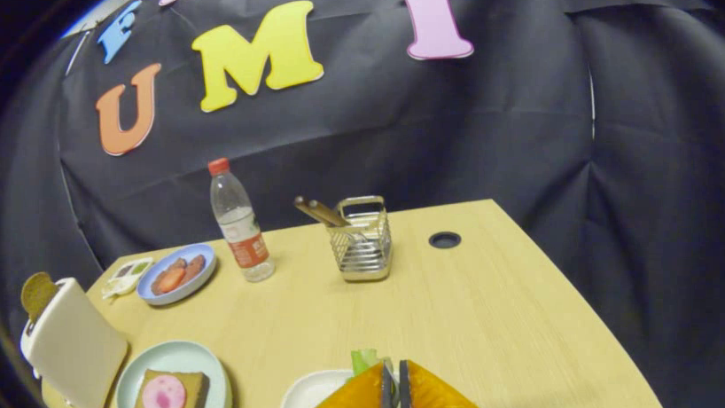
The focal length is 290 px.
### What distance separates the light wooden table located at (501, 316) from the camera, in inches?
approximately 11.1 inches

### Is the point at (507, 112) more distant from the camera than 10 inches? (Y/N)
Y

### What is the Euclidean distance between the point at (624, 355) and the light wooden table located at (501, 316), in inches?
approximately 6.6 inches

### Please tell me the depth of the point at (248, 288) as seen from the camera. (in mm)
approximately 449 millimetres

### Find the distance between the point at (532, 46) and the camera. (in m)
approximately 0.540 metres

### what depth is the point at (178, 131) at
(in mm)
approximately 693 millimetres

